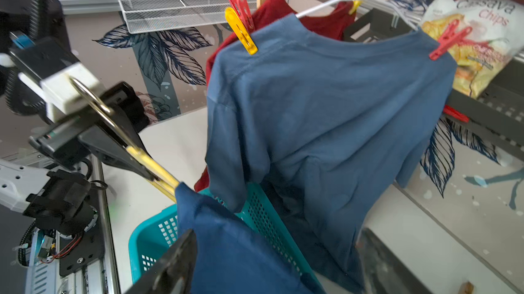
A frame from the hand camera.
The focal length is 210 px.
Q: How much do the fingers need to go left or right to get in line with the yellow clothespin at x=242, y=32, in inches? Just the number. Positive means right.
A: -1.8
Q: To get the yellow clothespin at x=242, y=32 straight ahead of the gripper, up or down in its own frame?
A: up
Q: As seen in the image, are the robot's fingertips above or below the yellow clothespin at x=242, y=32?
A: below
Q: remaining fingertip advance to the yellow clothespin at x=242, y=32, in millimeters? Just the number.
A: 217
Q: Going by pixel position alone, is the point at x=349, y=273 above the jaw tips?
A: no
